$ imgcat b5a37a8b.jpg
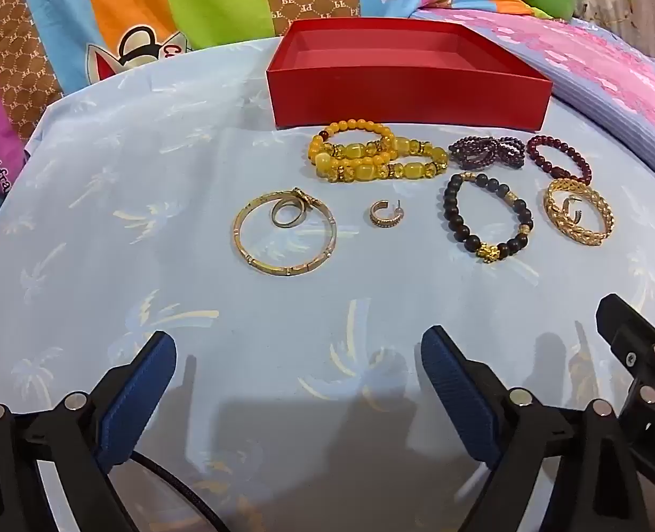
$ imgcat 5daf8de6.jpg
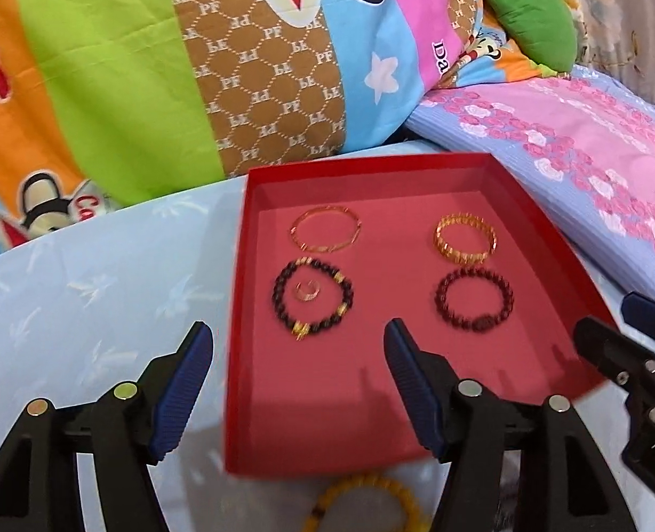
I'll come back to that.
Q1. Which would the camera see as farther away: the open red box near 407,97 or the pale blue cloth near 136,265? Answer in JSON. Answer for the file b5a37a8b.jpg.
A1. {"value": "open red box"}

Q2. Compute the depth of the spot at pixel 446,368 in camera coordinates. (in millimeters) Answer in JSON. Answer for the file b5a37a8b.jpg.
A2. {"value_mm": 98}

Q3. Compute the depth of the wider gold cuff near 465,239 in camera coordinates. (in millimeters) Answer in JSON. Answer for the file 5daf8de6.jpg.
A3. {"value_mm": 273}

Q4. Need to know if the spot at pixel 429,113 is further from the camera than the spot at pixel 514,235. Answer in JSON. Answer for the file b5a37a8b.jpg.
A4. {"value": true}

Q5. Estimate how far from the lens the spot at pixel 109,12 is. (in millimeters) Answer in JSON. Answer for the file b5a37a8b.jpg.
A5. {"value_mm": 286}

